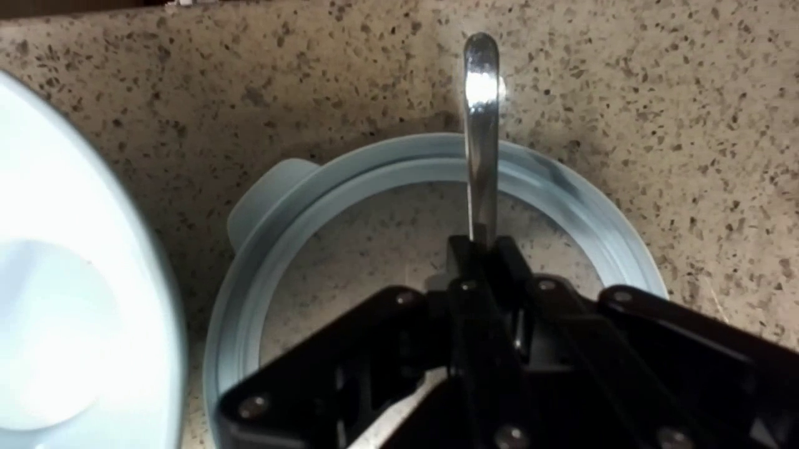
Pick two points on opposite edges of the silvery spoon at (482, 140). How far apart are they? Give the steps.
Physical size ~ 1.1 cm
Edges: (465, 141), (497, 140)
Size in pixels = sqrt((497 - 465)**2 + (141 - 140)**2) = 32 px
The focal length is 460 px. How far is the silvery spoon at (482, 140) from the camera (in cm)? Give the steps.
Depth = focal length * physical size / size in pixels = 460 * 1.1 / 32 = 15.8 cm
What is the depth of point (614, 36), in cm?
20.3
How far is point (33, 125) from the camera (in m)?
0.111
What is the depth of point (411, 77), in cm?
19.7
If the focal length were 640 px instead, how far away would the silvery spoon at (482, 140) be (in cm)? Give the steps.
Depth = focal length * physical size / size in pixels = 640 * 1.1 / 32 = 22.0 cm
